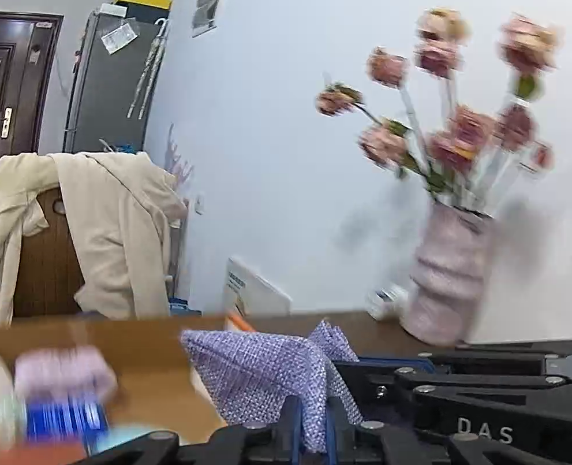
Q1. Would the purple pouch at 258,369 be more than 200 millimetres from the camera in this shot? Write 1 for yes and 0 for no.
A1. 0

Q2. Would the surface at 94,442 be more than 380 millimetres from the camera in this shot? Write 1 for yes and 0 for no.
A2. 0

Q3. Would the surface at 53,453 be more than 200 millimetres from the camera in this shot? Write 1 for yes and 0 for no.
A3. 1

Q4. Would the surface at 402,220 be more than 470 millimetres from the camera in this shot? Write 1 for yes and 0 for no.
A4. 1

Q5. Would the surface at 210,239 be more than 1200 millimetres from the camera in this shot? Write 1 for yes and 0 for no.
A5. 1

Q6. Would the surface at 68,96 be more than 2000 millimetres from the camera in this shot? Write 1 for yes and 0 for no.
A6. 1

